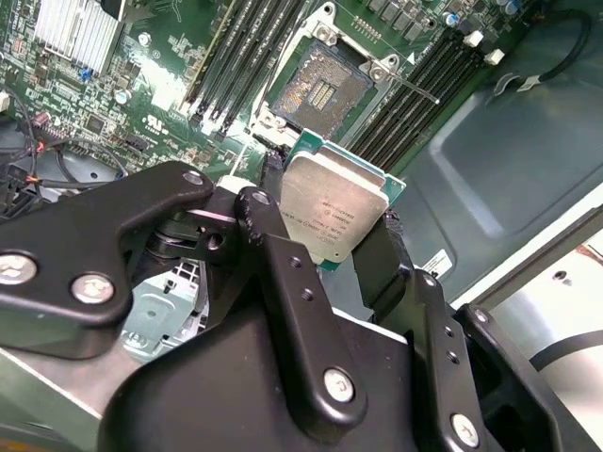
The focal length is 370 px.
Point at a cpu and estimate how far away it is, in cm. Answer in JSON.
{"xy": [331, 208], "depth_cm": 14.6}
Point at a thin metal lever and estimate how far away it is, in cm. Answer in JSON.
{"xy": [427, 96], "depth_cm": 27.1}
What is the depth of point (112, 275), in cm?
6.5
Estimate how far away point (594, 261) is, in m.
0.366
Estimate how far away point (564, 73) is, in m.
0.208
